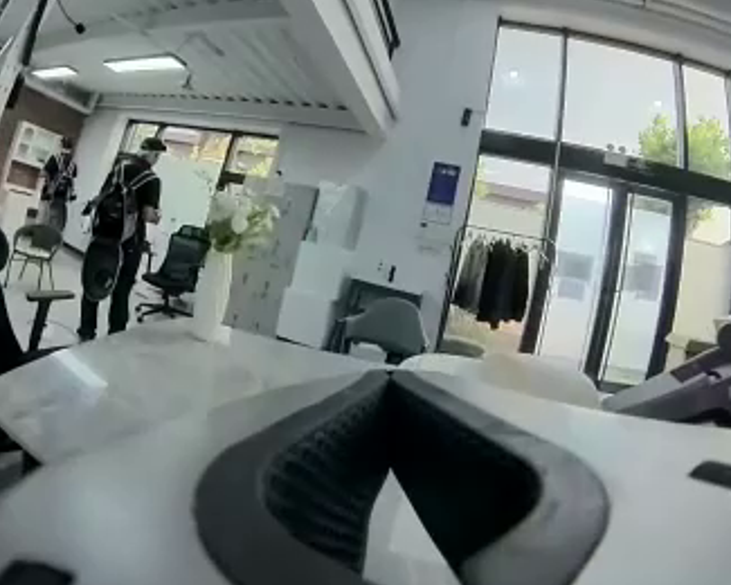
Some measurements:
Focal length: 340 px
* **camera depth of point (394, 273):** 3.55 meters
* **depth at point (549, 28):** 3.18 meters
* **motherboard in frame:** nope
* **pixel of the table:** (120, 390)
